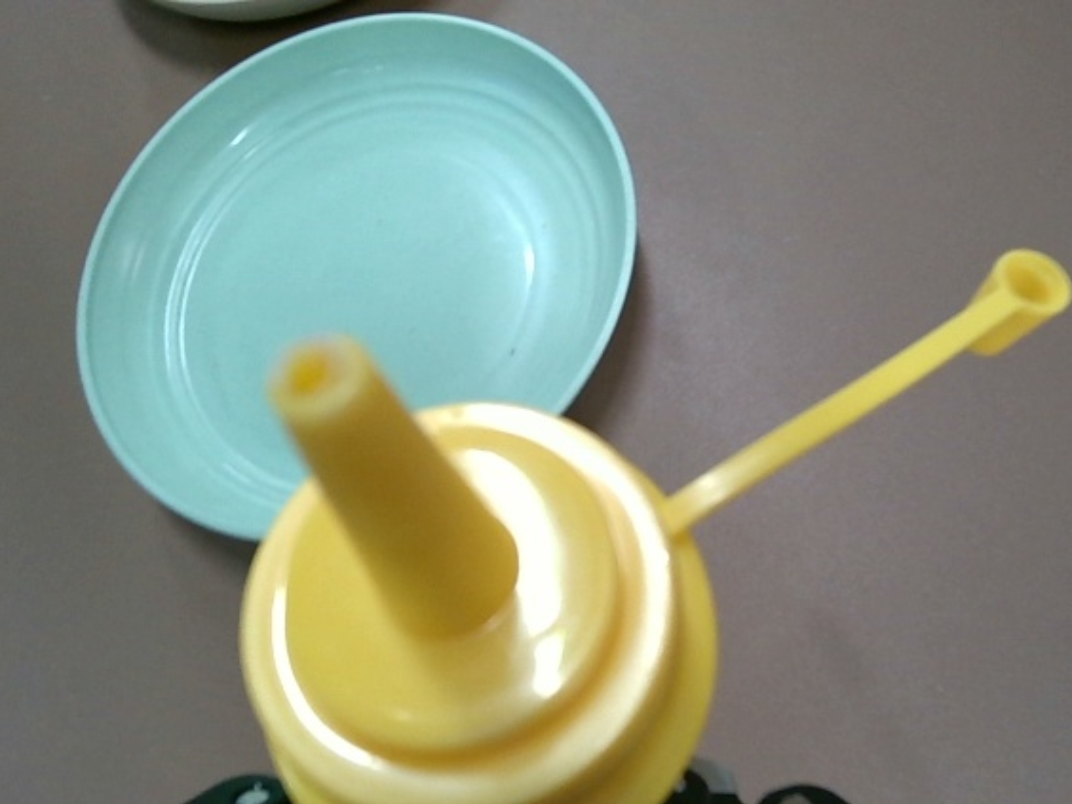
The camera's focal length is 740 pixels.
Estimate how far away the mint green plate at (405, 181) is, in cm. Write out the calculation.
True size: about 19.7 cm
Edges: (80, 369), (620, 142)
Apparent size = sqrt((620 - 80)^2 + (369 - 142)^2) = 586 px
Distance from the camera = focal length * true size / apparent size = 740 * 19.7 / 586 = 24.9 cm
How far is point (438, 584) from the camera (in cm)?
7.6
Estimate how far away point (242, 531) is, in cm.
22.4
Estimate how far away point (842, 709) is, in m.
0.207
